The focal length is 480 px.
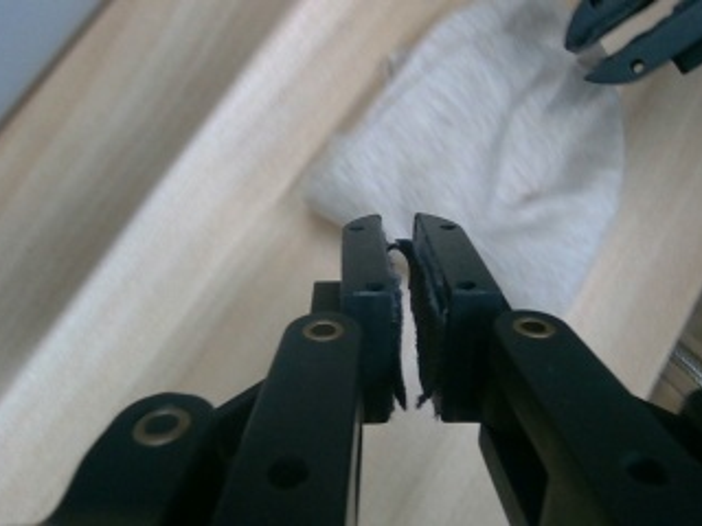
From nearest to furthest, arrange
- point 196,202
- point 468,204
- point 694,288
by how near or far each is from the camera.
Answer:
point 468,204
point 196,202
point 694,288

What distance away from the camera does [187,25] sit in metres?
0.15

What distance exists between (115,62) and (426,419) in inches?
5.78

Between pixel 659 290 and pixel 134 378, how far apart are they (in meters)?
0.18

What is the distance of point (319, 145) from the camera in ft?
0.50

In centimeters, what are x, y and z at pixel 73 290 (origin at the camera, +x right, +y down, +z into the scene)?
(-8.0, 0.8, 13.9)

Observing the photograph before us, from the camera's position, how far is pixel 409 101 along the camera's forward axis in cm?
13.0

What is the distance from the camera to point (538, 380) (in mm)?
60

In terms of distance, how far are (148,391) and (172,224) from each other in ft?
0.16

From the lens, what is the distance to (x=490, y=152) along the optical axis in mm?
130

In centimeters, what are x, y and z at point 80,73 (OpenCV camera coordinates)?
(-8.1, -5.7, 14.4)

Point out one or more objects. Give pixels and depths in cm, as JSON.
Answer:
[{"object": "cloth", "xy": [492, 141], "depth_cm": 13.0}]

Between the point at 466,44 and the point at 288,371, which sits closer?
the point at 288,371

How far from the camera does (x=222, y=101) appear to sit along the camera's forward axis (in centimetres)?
15.0

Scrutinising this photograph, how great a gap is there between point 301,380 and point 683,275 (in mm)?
166

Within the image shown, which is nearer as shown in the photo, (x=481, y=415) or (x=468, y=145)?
(x=481, y=415)

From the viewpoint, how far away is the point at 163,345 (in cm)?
14.1

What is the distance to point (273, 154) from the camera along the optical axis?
15.1 cm
